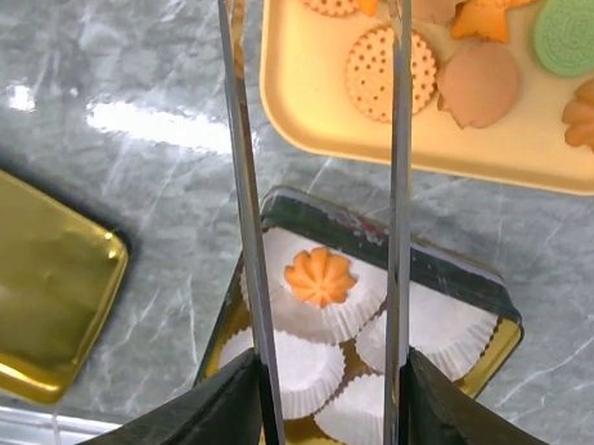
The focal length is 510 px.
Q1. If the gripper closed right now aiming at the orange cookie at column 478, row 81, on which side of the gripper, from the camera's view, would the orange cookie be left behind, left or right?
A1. Right.

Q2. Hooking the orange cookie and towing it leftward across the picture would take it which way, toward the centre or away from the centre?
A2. Toward the centre.

